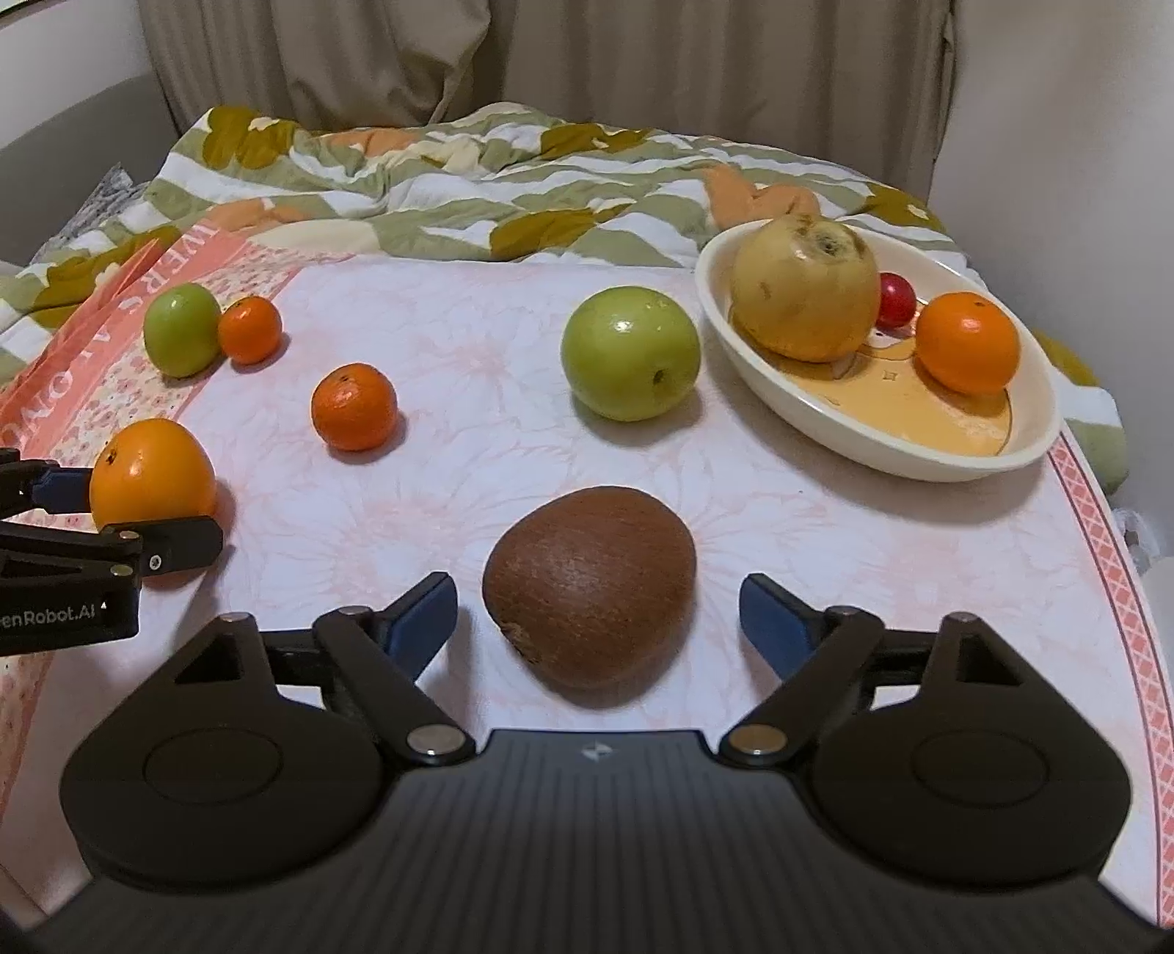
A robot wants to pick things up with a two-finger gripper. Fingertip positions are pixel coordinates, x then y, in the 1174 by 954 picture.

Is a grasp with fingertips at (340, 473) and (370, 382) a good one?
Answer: Yes

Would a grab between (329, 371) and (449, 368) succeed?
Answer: No

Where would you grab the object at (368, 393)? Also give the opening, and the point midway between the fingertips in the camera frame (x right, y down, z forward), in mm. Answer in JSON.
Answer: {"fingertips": [[291, 452], [431, 398]], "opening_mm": 64, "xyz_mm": [-96, -11, 210]}

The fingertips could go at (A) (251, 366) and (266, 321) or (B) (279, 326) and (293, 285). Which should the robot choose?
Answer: A

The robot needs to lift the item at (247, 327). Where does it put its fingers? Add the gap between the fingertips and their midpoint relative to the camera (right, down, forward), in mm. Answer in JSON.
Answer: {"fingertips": [[227, 381], [282, 309]], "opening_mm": 63, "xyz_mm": [-182, -59, 251]}

